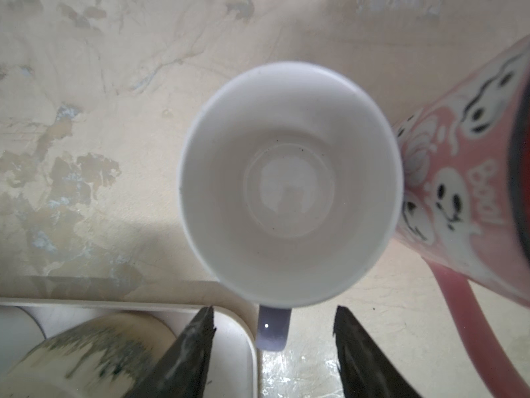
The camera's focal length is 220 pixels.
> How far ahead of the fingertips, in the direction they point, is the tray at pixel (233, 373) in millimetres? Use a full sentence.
Along the tool axis, the tray at pixel (233, 373) sits beyond the tool tip by 36 mm.
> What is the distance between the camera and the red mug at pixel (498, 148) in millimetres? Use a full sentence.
The range from the camera to the red mug at pixel (498, 148) is 54 mm.
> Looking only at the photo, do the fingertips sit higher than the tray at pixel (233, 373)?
Yes.
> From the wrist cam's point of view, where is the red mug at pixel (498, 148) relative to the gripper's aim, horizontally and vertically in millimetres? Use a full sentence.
The gripper is lined up with the red mug at pixel (498, 148) once it moves 53 mm right and 74 mm up.
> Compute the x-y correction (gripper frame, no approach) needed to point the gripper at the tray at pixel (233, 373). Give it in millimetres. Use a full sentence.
To line the gripper up with the tray at pixel (233, 373) in its own frame, it should move 33 mm left and 106 mm down.
